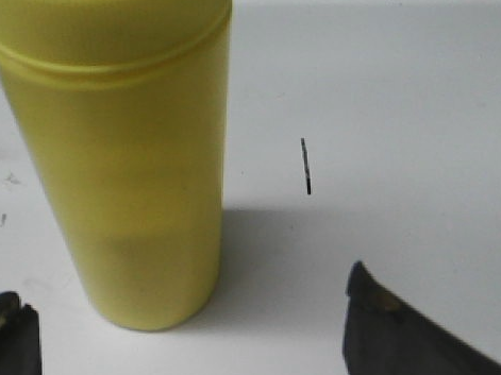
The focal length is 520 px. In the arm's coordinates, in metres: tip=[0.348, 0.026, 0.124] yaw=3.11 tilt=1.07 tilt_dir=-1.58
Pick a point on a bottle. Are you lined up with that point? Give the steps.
Bottle: pixel (106, 30)
Spot straight below the gripper: below the image
Error right in the image ≈ -0.014 m
Error up in the image ≈ 0.044 m
Image right, in the arm's axes = (cos(yaw), sin(yaw)) = (cos(3.11), sin(3.11)) = (-1.000, 0.032)
Image up, in the arm's axes = (-sin(yaw), cos(yaw)) = (-0.032, -1.000)
Move = error right * image right + error up * image up = -0.014 * (-1.000, 0.032) + 0.044 * (-0.032, -1.000) = (0.013, -0.044) m
New position = tip + move = (0.348, 0.026) + (0.013, -0.044) = (0.361, -0.018) m
Length of the move = sqrt(0.013^2 + (-0.044)^2) = 0.046 m
Lined up (within 0.02 m)? 0.046 >= 0.02, so no
